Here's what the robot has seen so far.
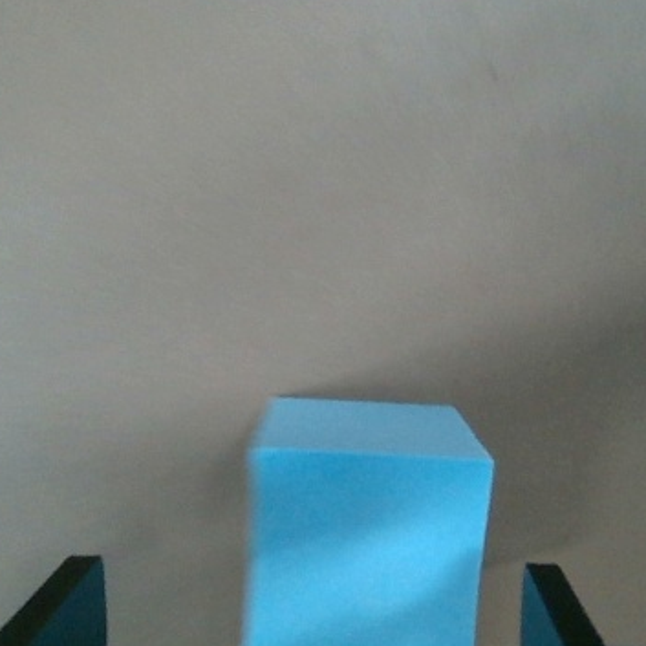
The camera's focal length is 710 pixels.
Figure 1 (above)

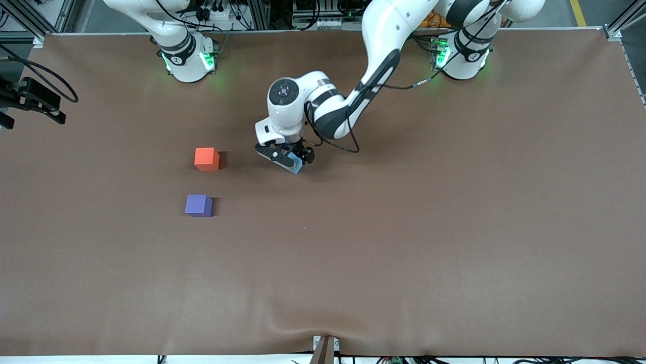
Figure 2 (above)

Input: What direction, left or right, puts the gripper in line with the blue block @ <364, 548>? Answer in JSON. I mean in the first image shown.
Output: {"answer": "right"}
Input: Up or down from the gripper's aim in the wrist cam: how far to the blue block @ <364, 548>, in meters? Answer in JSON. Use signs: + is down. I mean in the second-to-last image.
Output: {"down_m": -0.012}
